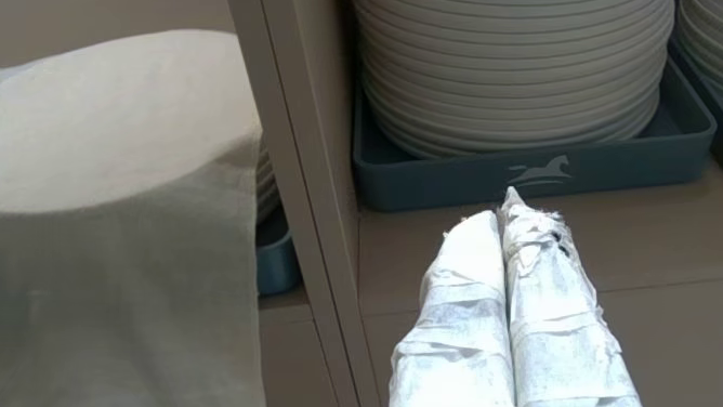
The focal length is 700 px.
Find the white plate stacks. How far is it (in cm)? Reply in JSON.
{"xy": [508, 5], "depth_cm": 42.4}
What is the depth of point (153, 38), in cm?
57.6
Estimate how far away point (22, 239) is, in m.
0.413
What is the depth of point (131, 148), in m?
0.450
